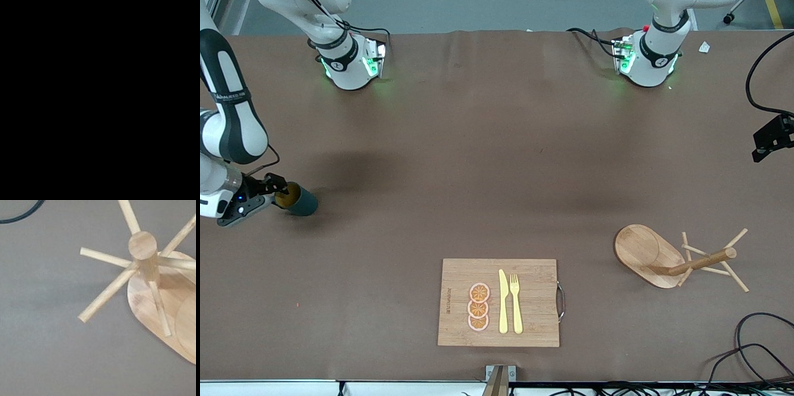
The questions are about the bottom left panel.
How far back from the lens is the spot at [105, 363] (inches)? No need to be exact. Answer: It's roughly 24 inches from the lens.
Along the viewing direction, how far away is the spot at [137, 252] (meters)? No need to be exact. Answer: Maybe 0.33 meters.
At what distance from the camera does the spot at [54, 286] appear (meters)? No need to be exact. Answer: The spot at [54, 286] sits about 0.64 meters away.
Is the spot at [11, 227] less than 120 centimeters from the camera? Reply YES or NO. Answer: YES
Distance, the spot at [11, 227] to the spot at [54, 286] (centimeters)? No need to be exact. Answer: Straight line: 12 centimeters.
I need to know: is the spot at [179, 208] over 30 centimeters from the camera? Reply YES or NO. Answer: YES
